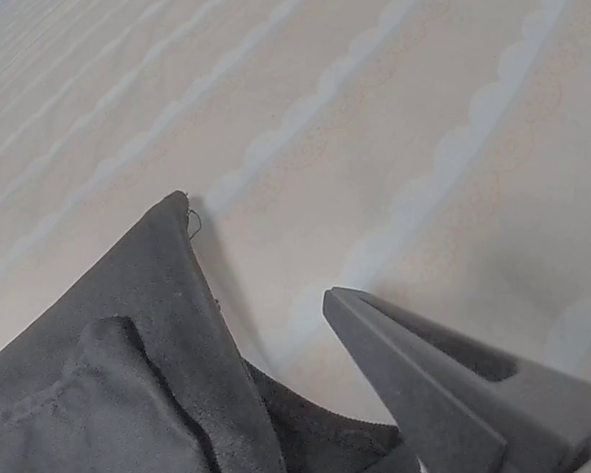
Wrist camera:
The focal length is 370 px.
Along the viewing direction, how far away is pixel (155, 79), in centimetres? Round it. 25 centimetres from the camera.
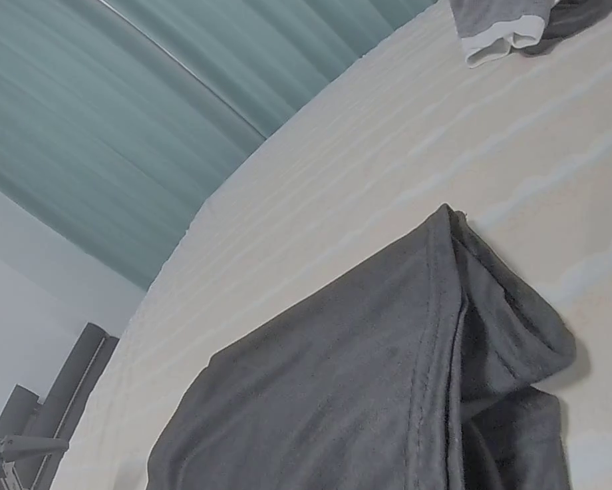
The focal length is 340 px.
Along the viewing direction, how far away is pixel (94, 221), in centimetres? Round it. 224 centimetres from the camera.
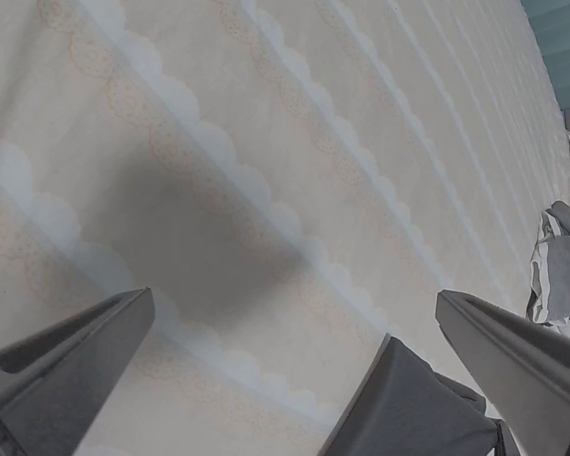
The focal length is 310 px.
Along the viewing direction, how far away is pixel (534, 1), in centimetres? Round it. 85 centimetres from the camera.
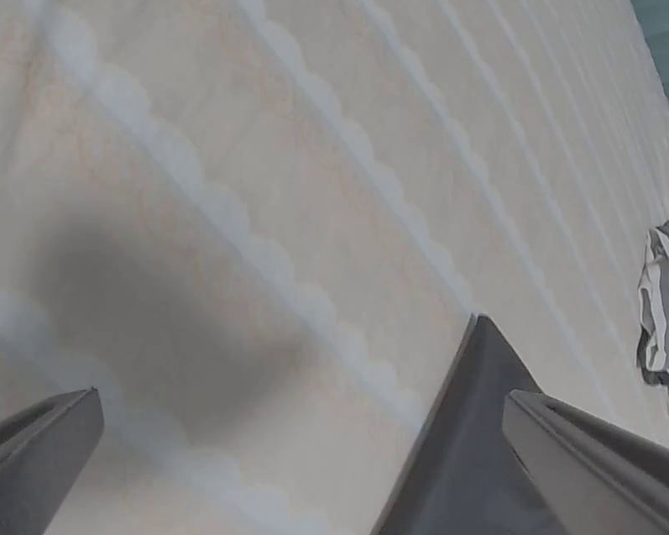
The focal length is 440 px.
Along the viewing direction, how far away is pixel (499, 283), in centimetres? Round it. 29 centimetres from the camera.
